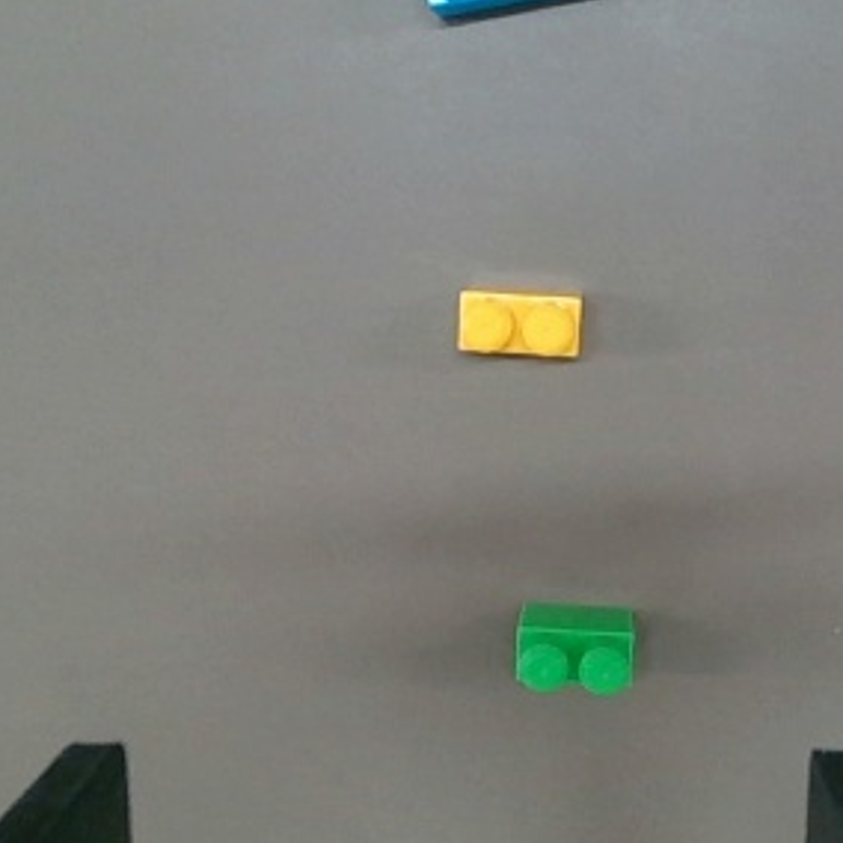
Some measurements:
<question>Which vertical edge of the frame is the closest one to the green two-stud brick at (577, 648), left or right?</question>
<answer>right</answer>
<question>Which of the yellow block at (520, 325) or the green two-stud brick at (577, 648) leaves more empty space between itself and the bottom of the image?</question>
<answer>the yellow block</answer>
